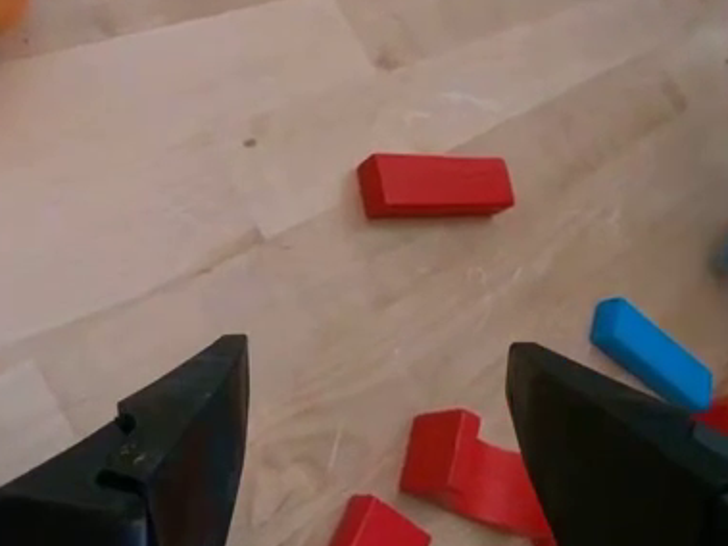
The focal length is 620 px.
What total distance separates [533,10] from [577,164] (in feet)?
0.335

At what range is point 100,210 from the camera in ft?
0.688

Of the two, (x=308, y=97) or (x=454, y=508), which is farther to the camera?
(x=308, y=97)

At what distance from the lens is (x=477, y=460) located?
24.2cm

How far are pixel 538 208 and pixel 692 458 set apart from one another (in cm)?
27.5

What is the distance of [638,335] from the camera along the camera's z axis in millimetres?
323

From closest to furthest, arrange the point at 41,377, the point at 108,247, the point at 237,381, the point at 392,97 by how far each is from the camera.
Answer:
the point at 237,381, the point at 41,377, the point at 108,247, the point at 392,97

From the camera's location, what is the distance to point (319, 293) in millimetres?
247

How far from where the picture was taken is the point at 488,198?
0.291m

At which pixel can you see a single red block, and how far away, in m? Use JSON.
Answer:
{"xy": [435, 185], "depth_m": 0.275}

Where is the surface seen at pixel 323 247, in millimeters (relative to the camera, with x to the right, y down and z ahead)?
(-17, -11, 254)

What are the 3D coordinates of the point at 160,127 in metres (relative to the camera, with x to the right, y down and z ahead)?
(-0.077, -0.055, 0.230)

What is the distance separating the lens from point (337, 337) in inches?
9.68

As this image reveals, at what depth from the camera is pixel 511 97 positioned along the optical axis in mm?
347

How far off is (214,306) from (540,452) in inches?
5.93

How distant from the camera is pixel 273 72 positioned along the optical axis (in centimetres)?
26.5

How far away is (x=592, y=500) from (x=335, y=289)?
0.175m

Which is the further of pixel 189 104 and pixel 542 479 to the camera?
pixel 189 104
